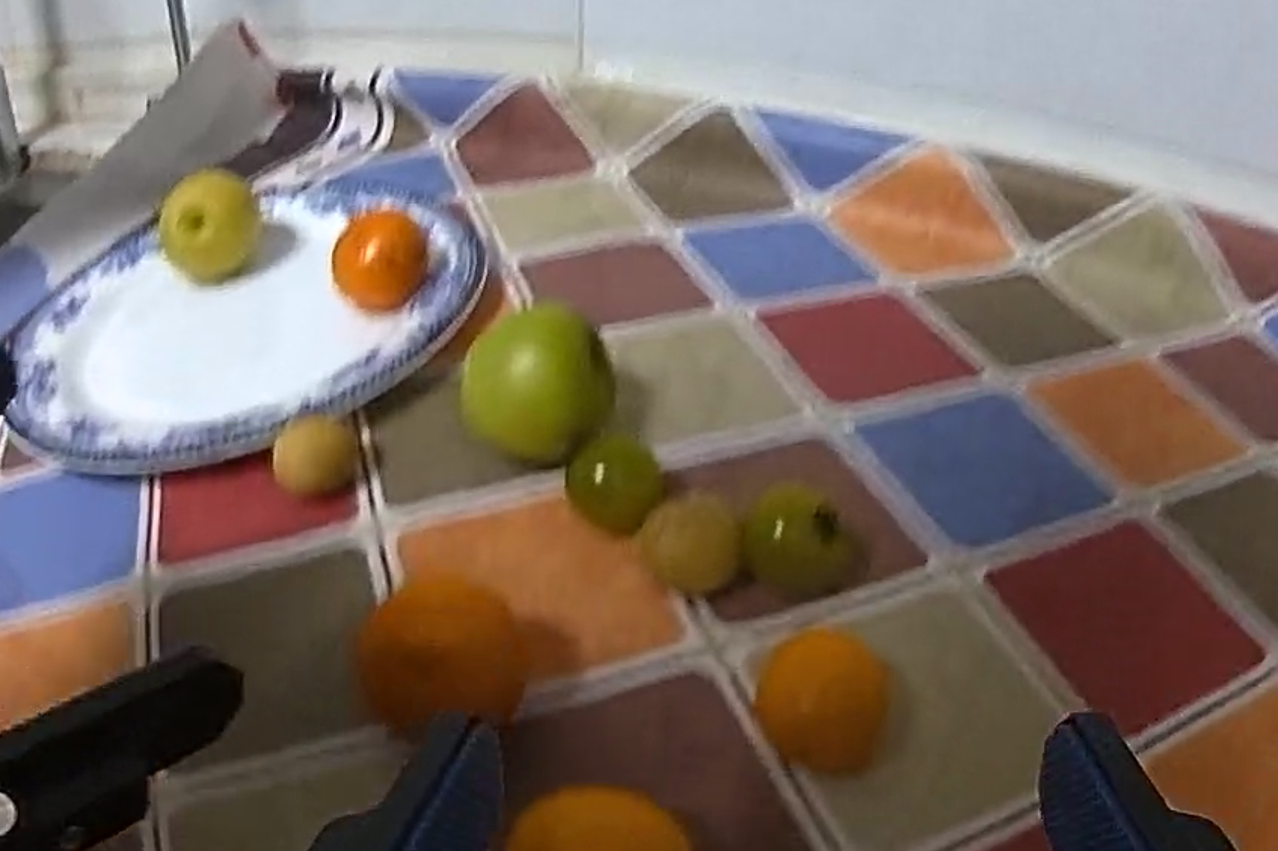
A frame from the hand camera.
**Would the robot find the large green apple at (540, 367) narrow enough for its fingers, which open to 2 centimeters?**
no

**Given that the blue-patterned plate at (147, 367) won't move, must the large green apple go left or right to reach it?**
left

